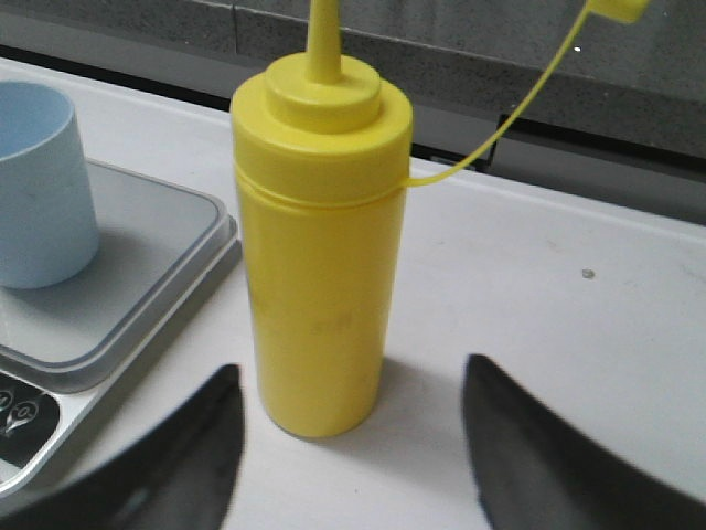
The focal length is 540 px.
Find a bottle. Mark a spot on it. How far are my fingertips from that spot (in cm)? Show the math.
Where the fingertips would meet: pixel (363, 401), depth ≈ 11.7 cm
Bottle: pixel (322, 127), depth ≈ 16.5 cm
Ahead = object depth - fingertip depth = 16.5 - 11.7 = 4.8 cm
Right of the fingertips ≈ -1.1 cm
Down from the fingertips ≈ -7.0 cm
Distance = √(ahead² + right² + down²) = √(4.8² + (-1.1)² + (-7.0)²) = 8.6 cm
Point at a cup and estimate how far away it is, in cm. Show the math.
Location: (47, 214)
Edges: (49, 87), (49, 284)
Apparent size = 284 - 87 = 197 px
Real size ≈ 9.6 cm
Depth = focal length · real size / apparent size = 540 · 9.6 / 197 = 26.3 cm
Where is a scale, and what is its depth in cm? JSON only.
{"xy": [72, 334], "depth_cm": 26.1}
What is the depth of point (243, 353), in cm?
30.1
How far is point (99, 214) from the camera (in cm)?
32.8
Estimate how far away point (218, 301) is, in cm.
32.8
